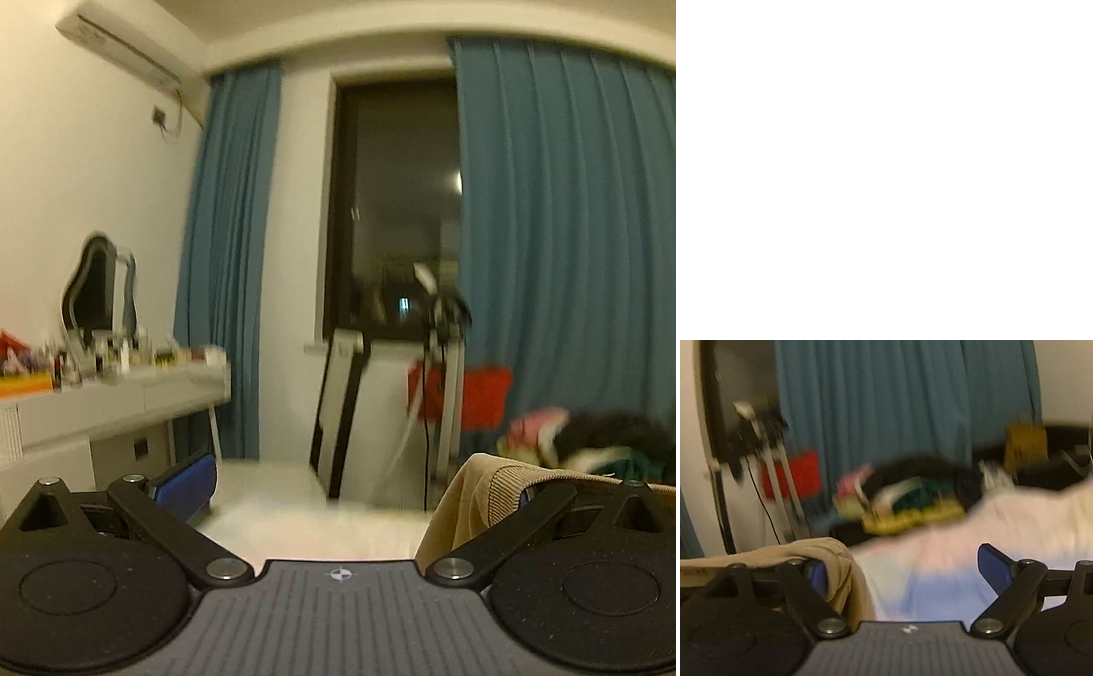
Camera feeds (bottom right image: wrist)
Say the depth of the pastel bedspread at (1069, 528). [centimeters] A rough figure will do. 51
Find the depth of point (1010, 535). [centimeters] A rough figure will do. 58
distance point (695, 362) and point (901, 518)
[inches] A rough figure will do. 72
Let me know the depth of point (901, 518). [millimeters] 1234
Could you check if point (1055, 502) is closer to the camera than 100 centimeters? Yes.
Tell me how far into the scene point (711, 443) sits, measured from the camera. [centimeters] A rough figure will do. 165
